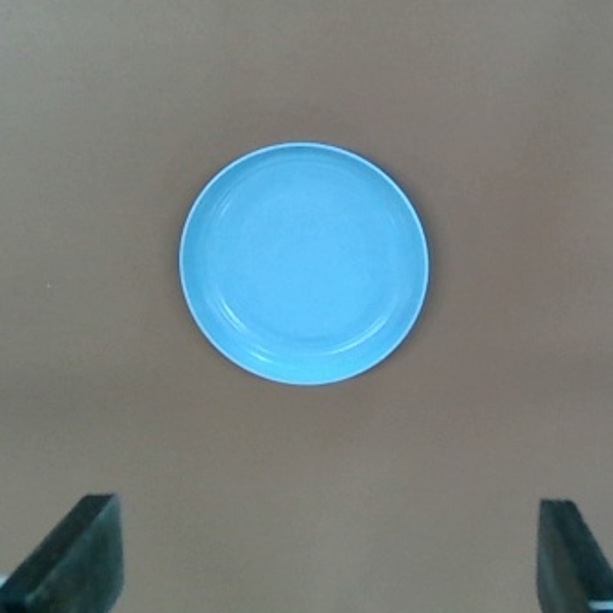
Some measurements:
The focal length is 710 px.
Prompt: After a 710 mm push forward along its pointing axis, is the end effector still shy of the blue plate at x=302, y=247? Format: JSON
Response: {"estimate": false}

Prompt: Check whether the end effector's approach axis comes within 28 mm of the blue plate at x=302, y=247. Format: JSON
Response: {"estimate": false}

